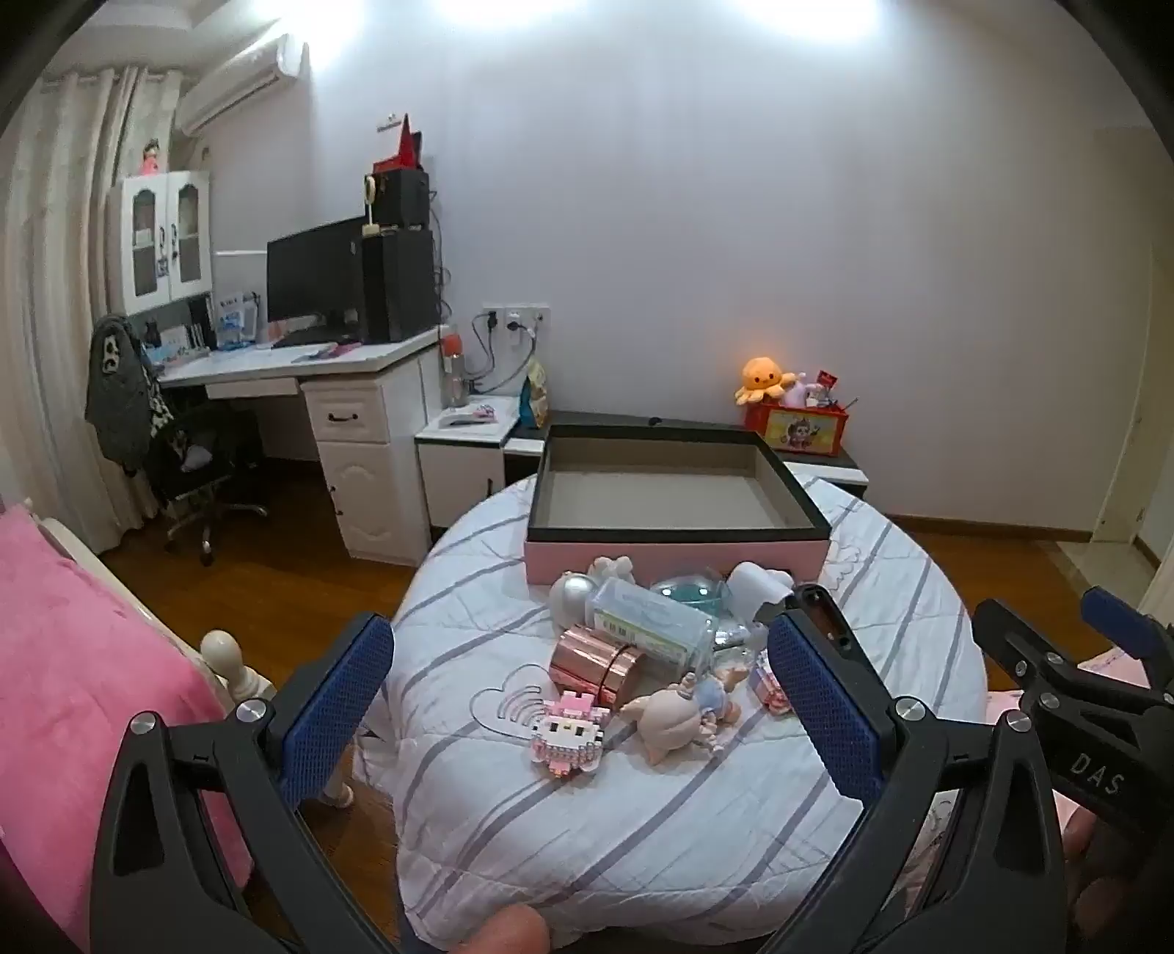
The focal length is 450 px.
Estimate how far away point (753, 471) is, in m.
0.569
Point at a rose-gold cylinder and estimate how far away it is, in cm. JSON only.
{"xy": [593, 664], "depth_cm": 27.4}
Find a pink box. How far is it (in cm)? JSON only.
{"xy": [674, 498], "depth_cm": 52.4}
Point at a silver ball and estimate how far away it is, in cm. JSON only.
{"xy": [572, 591], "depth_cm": 33.6}
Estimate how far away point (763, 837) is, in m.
0.184
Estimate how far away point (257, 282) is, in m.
1.614
